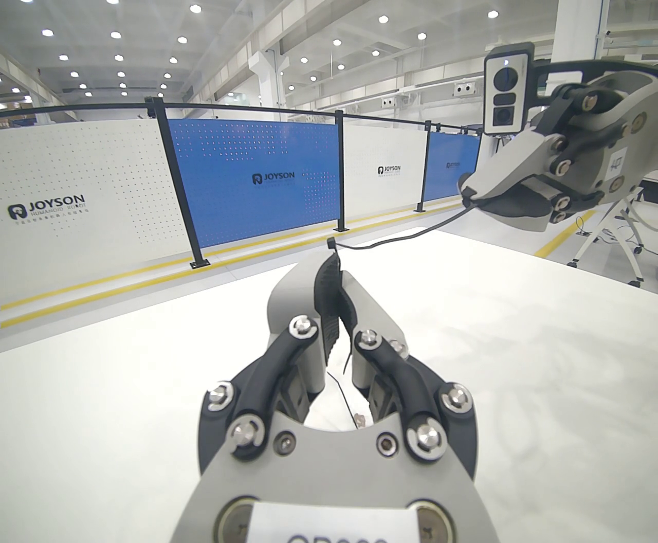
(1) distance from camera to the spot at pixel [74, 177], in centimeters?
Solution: 133.0 cm
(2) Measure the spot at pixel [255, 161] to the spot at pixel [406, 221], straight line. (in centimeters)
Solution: 197.3 cm
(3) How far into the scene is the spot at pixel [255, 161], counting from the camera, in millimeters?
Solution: 1911 mm
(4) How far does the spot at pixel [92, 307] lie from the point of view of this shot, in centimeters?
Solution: 153.1 cm
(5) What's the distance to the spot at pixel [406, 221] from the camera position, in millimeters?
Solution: 3119 mm
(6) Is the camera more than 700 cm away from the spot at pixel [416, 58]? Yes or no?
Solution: No
